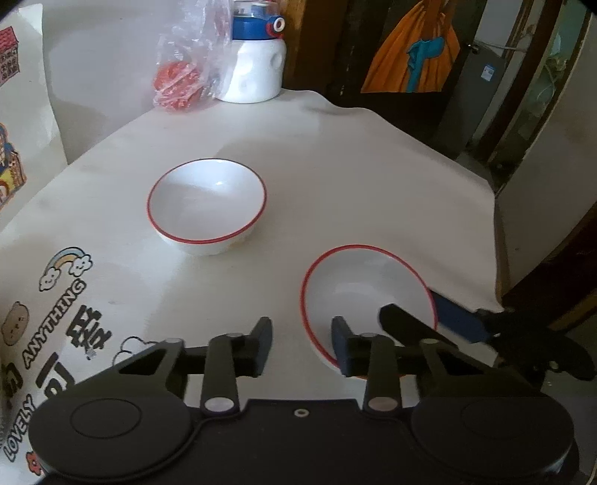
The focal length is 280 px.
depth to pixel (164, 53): 26 centimeters
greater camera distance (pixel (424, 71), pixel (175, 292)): Pixel (424, 71)
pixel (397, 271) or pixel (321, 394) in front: Pixel (321, 394)
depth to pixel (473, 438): 4 centimeters
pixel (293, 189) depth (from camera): 27 centimeters
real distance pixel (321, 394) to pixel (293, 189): 19 centimeters
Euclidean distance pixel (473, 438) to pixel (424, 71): 112 centimeters
